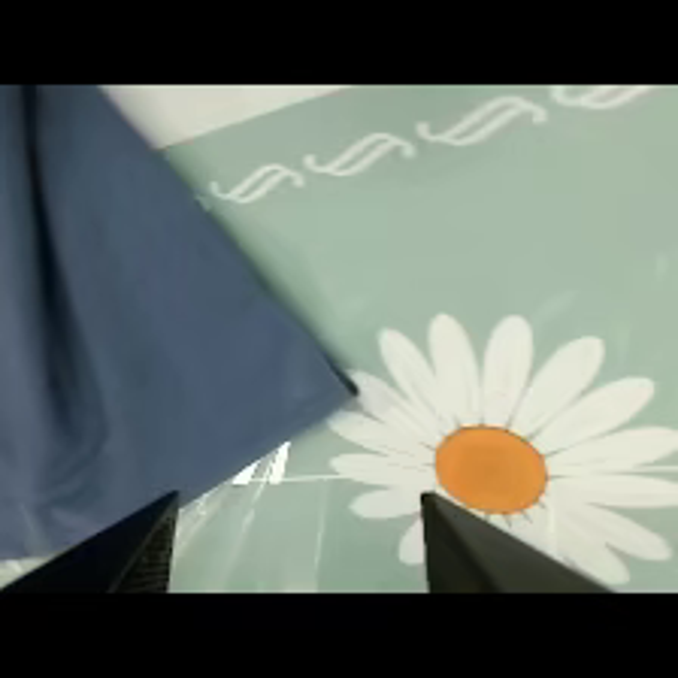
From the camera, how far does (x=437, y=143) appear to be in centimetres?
19.3

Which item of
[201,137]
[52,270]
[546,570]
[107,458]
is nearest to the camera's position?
[546,570]

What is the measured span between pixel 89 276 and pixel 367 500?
14.0 centimetres

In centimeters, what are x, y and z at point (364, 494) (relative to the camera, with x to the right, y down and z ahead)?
(2.8, 4.6, 27.3)

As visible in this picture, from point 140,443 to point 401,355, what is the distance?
0.134 meters

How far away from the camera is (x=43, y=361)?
0.941ft

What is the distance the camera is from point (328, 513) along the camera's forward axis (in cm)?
28.6

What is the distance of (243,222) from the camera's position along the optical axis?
0.754ft

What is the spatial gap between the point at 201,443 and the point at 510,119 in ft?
0.566

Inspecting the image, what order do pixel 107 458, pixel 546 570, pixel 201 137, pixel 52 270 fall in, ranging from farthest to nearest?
pixel 107 458, pixel 52 270, pixel 201 137, pixel 546 570

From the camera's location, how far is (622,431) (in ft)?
0.708

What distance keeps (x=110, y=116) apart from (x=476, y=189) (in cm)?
12.0

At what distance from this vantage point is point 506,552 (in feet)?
0.496

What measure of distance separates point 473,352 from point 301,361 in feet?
0.196

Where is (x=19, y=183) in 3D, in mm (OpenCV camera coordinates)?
(-96, -68, 243)

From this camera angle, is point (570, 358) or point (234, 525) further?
point (234, 525)

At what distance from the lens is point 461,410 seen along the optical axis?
0.768 ft

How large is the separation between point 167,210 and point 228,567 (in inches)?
7.00

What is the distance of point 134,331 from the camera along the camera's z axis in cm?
27.5

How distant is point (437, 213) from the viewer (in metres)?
0.203

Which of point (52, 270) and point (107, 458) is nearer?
point (52, 270)

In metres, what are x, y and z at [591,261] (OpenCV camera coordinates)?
(0.083, -0.032, 0.194)

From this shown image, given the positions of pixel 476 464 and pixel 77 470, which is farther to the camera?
pixel 77 470
